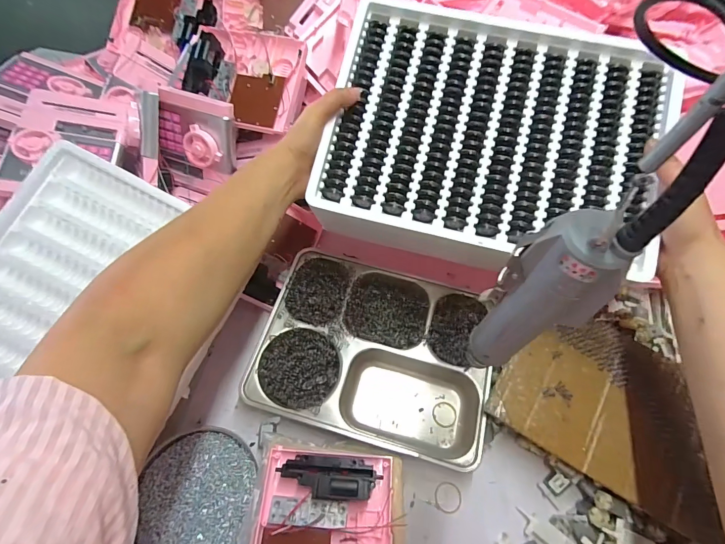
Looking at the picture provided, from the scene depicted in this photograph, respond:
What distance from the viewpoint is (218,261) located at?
29.8 centimetres

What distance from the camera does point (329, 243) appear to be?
22.60 inches

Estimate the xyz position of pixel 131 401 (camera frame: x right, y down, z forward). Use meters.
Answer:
(-0.132, 0.074, 0.216)

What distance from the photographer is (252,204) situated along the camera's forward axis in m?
0.34

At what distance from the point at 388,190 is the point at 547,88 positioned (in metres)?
0.20

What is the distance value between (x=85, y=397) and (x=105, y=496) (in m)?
0.05

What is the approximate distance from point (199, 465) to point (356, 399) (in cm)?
18.8

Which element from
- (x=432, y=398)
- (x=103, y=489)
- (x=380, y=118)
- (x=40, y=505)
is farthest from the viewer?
(x=432, y=398)

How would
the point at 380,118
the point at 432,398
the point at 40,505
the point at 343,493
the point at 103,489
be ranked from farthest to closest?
1. the point at 432,398
2. the point at 380,118
3. the point at 343,493
4. the point at 103,489
5. the point at 40,505

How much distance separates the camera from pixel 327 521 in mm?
375

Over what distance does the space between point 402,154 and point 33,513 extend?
0.38m

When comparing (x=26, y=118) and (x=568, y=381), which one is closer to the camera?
(x=568, y=381)

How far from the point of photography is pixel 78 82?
0.59 meters

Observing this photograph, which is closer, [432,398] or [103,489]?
[103,489]

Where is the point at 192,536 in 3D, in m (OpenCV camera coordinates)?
(-0.174, 0.271, 0.387)

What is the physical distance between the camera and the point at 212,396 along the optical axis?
47.4cm

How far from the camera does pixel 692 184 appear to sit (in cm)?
13.4

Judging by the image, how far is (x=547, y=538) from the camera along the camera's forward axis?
39.4cm

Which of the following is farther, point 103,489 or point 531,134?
point 531,134

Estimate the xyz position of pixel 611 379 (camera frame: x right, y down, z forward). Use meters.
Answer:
(0.281, 0.121, 0.425)

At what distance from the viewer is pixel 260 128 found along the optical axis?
1.699ft

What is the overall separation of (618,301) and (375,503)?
0.43 metres

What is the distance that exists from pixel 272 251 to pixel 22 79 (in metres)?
0.47
